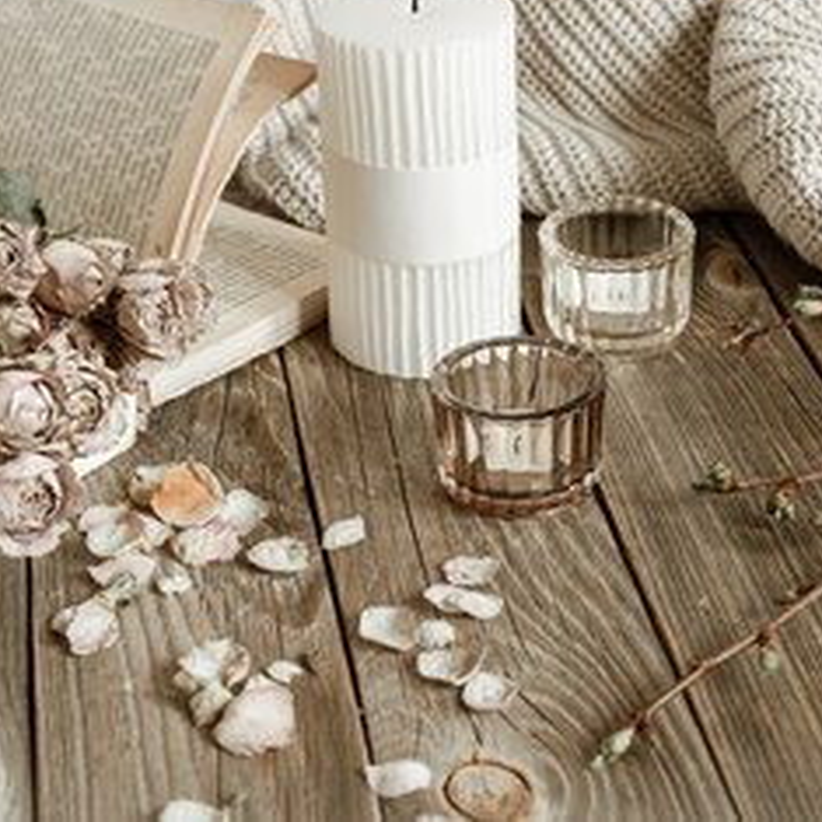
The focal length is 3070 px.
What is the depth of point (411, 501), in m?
1.05
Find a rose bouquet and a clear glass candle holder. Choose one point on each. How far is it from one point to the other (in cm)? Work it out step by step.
Rose bouquet: at (1, 348), depth ≈ 99.3 cm
Clear glass candle holder: at (519, 424), depth ≈ 102.4 cm
Gap across the image ≈ 16.9 cm
Depth gap = 102.4 - 99.3 = 3.1 cm
Distance = √(gap across the image² + depth gap²) = √(16.9² + 3.1²) = 17.2 cm
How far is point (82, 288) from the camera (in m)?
1.01
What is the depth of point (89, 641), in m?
0.97
